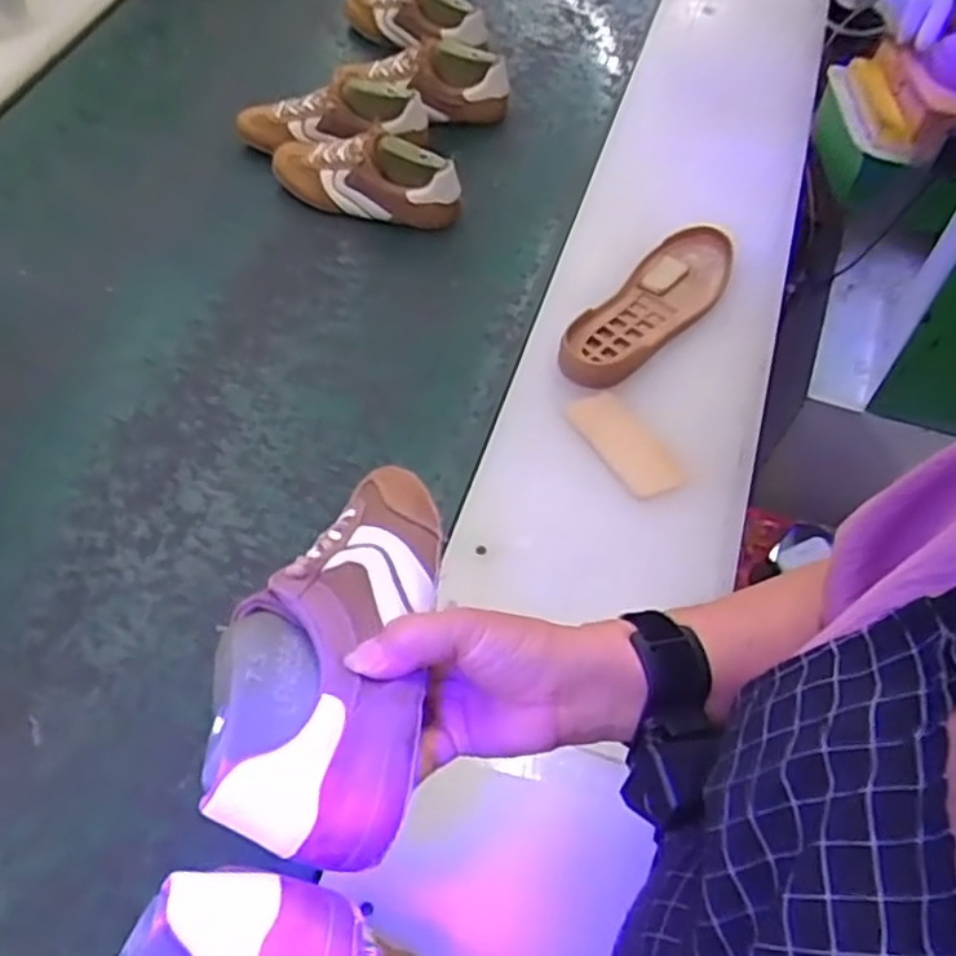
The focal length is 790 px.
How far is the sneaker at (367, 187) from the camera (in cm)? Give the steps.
Edge pixels: (272, 159), (461, 190)
Physical size across the line of sight: about 23.7 cm
Size in pixels = sqrt((461 - 272)^2 + (190 - 159)^2) = 192 px
Distance = focal length * physical size / size in pixels = 790 * 23.7 / 192 = 97.5 cm
